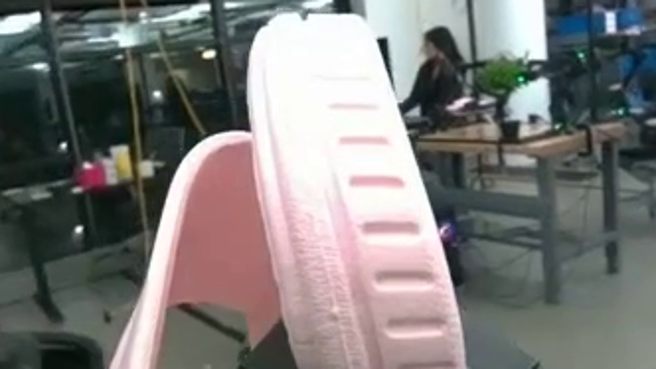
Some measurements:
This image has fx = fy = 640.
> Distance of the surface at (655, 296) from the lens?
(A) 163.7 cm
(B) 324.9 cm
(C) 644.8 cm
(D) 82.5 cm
B
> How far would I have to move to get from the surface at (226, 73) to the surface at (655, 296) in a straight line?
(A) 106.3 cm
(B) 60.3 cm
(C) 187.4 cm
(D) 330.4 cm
D
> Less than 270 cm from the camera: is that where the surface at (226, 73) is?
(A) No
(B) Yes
A
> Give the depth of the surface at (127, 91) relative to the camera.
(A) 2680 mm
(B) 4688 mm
B
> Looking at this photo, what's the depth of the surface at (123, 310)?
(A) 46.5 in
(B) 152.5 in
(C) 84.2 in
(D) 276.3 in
B
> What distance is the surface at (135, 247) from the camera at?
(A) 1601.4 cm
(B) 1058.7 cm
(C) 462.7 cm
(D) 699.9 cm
C
